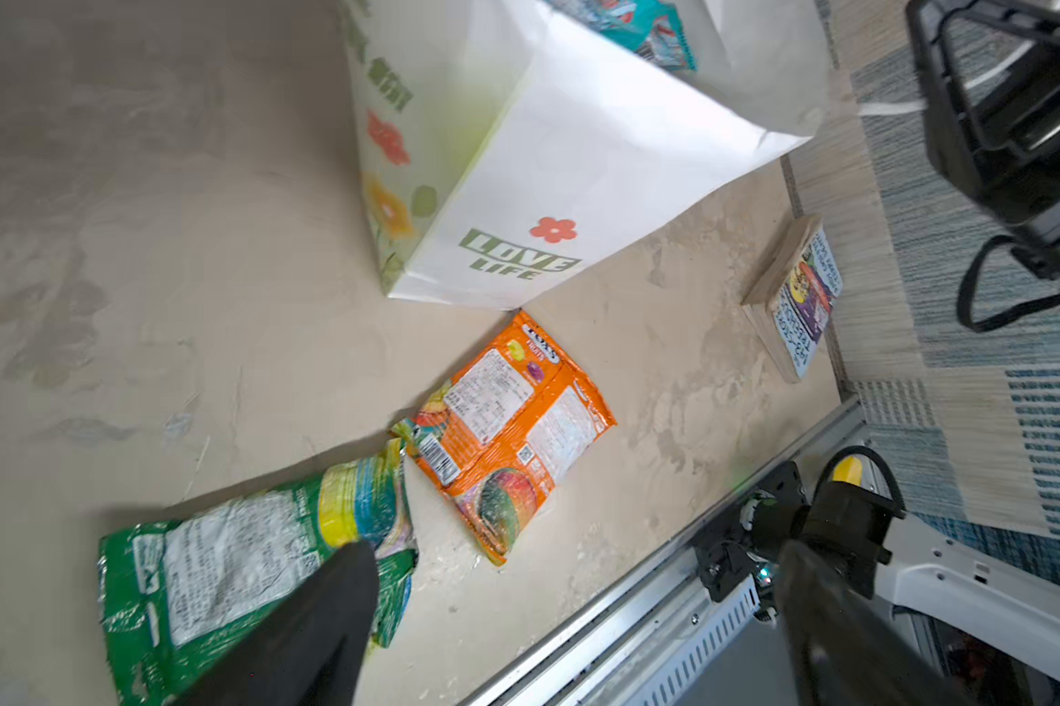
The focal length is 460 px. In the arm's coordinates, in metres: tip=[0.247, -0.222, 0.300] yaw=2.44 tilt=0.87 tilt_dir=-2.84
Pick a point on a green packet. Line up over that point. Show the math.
Green packet: pixel (194, 578)
Spot straight below the gripper: (353, 470)
Error right in the image ≈ -0.076 m
Error up in the image ≈ -0.051 m
Image right, in the arm's axes = (cos(yaw), sin(yaw)) = (cos(2.44), sin(2.44)) = (-0.764, 0.645)
Image up, in the arm's axes = (-sin(yaw), cos(yaw)) = (-0.645, -0.764)
Move = error right × image right + error up × image up = -0.076 × (-0.764, 0.645) + (-0.051) × (-0.645, -0.764) = (0.091, -0.010) m
New position = tip + move = (0.247, -0.222) + (0.091, -0.010) = (0.338, -0.232) m
Distance to move = √(0.091² + (-0.010)²) = 0.092 m
Lined up before the move (within 0.02 m)? 0.092 ≥ 0.02, so no
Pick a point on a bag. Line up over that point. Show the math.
Bag: pixel (537, 146)
Spot straight below the gripper: (353, 470)
Error right in the image ≈ 0.027 m
Error up in the image ≈ 0.133 m
Image right, in the arm's axes = (cos(yaw), sin(yaw)) = (cos(2.44), sin(2.44)) = (-0.764, 0.645)
Image up, in the arm's axes = (-sin(yaw), cos(yaw)) = (-0.645, -0.764)
Move = error right × image right + error up × image up = 0.027 × (-0.764, 0.645) + 0.133 × (-0.645, -0.764) = (-0.106, -0.084) m
New position = tip + move = (0.247, -0.222) + (-0.106, -0.084) = (0.141, -0.306) m
Distance to move = √((-0.106)² + (-0.084)²) = 0.135 m
Lined up before the move (within 0.02 m)? 0.135 ≥ 0.02, so no
